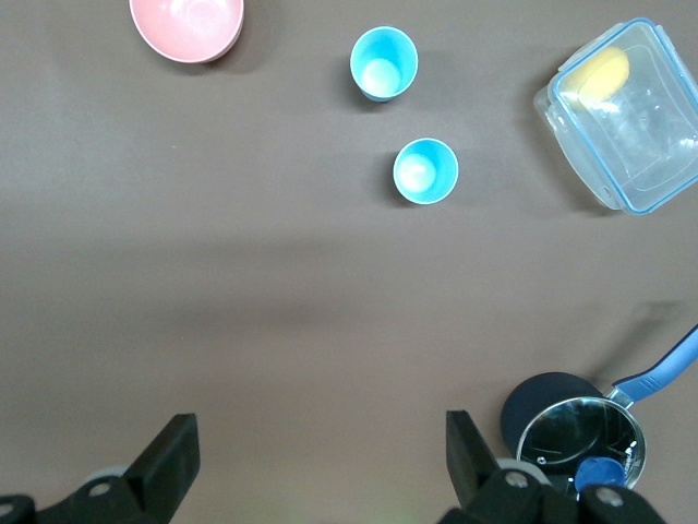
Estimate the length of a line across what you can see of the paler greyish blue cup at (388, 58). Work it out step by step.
True span ≈ 8.5 cm
Endpoints: (356, 81), (412, 43)
Apparent span = √((412 - 356)² + (81 - 43)²) = 68 px
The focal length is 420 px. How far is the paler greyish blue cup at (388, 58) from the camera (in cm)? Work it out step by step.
Distance = focal length · true span / apparent span = 420 · 8.5 / 68 = 52.5 cm
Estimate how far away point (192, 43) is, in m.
0.548
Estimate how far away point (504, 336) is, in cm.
61.6
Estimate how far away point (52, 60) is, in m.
0.561
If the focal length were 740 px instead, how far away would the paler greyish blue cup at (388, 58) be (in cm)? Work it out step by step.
Distance = focal length · true span / apparent span = 740 · 8.5 / 68 = 92.5 cm
